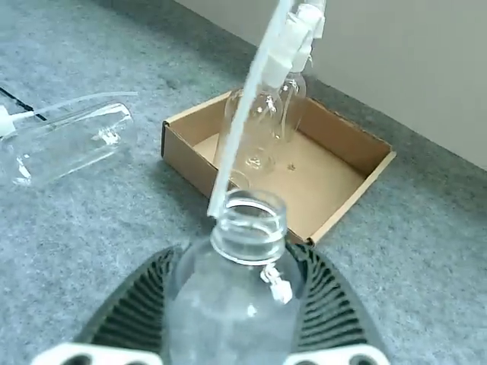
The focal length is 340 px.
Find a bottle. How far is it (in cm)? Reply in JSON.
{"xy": [237, 292], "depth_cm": 9.8}
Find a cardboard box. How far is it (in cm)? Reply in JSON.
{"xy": [332, 160], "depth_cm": 35.7}
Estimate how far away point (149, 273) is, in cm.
9.9
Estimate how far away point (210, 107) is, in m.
0.306
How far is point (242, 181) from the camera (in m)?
0.304
